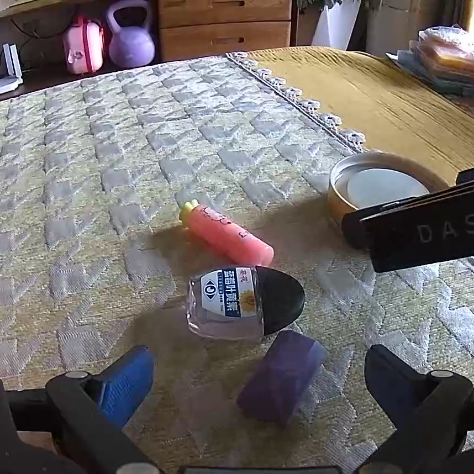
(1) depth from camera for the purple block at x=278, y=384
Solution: Approx. 14.8 centimetres
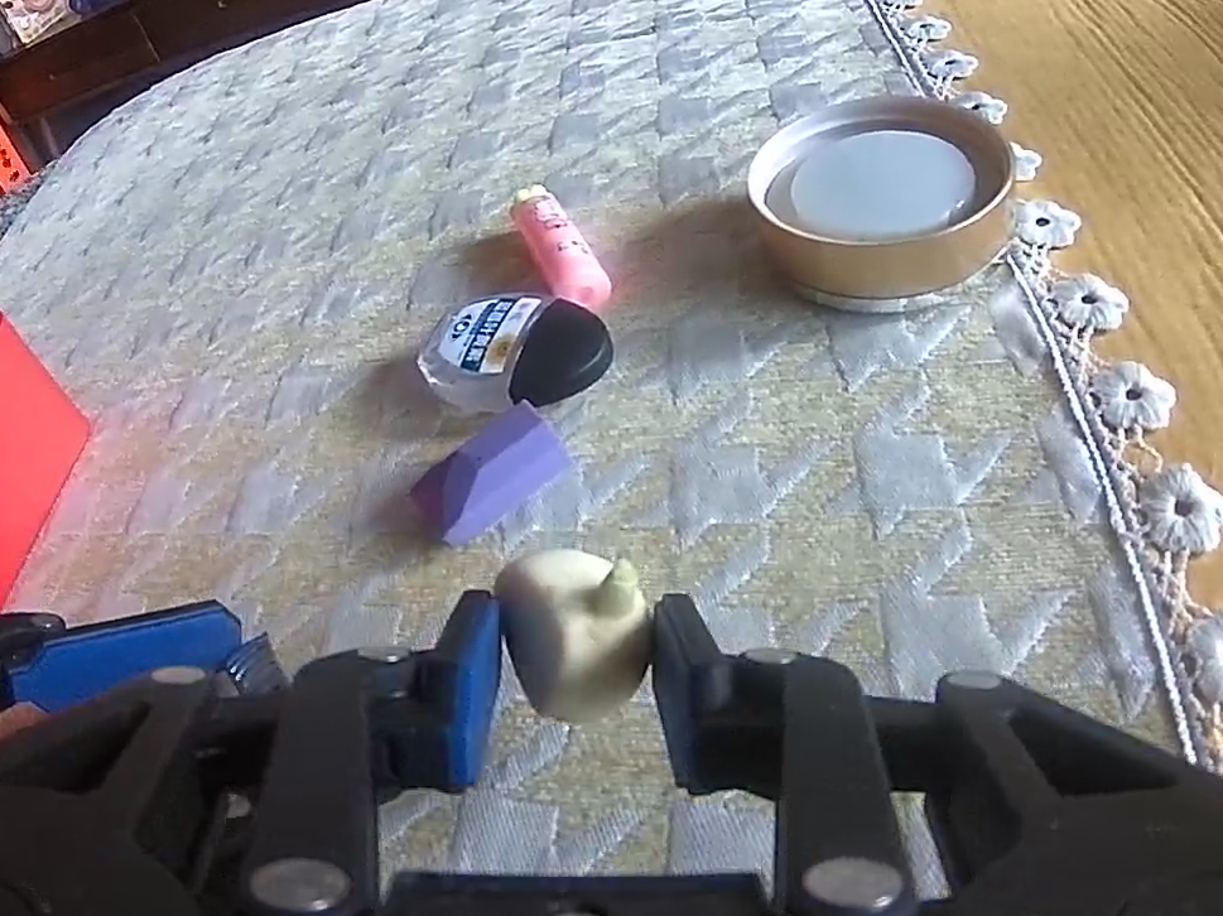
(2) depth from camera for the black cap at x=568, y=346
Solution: Approx. 24.6 centimetres
